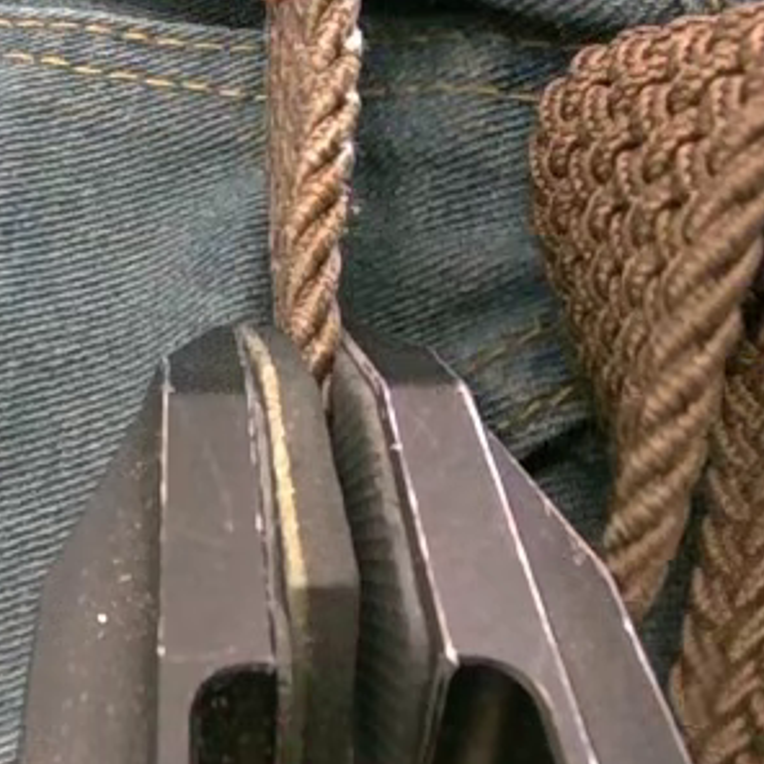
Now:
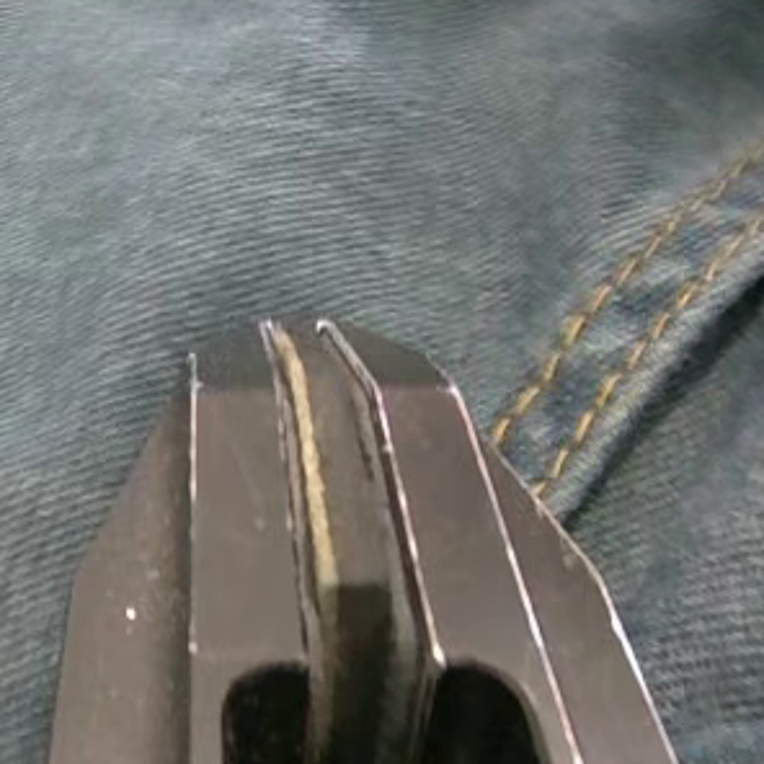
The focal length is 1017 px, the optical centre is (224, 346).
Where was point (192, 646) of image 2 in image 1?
on the gripper
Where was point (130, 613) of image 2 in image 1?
on the gripper
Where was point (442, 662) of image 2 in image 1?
on the gripper
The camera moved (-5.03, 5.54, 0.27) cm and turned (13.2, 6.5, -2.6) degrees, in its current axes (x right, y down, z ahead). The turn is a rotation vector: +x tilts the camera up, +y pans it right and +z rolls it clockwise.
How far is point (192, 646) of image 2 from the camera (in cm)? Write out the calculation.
Match in image 1: it moves with the camera, so can't triangulate
Depth by eye ≈ 5.7 cm
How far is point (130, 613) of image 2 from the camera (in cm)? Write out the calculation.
Match in image 1: it moves with the camera, so can't triangulate
Depth by eye ≈ 6.0 cm
